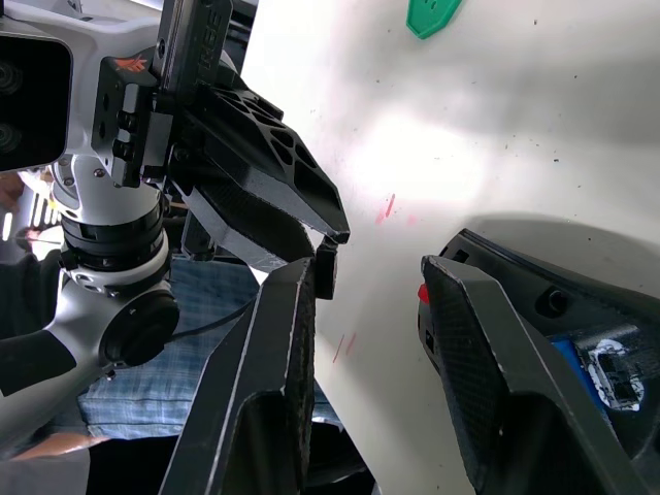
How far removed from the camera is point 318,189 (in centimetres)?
11.4

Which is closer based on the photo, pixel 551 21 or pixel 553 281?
pixel 553 281

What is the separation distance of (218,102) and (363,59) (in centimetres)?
18.1

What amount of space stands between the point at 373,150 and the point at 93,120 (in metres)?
0.16

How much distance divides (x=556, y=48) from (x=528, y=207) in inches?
2.42

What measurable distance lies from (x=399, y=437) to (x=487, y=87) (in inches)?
6.62

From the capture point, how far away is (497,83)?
0.575ft

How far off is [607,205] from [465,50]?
10.7 centimetres

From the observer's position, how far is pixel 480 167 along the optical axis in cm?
17.7

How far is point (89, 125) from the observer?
0.15 meters

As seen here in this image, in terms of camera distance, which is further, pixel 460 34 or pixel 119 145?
pixel 460 34

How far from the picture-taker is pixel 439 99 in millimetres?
206

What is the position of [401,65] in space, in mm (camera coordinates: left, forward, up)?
(-43, 238, 106)

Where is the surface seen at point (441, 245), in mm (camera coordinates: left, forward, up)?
(-52, 189, -1)

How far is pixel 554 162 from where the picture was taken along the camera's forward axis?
5.80 inches

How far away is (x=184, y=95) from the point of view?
0.426 ft

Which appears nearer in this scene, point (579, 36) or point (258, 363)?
point (258, 363)

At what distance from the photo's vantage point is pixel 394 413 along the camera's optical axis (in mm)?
201

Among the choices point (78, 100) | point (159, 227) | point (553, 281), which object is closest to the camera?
point (553, 281)

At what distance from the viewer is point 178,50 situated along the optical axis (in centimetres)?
12.2

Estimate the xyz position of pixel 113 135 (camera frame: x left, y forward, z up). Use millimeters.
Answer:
(70, 132, 36)

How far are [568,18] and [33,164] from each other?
0.20 meters

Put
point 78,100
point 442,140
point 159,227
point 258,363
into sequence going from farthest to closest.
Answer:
point 159,227 > point 442,140 > point 78,100 > point 258,363
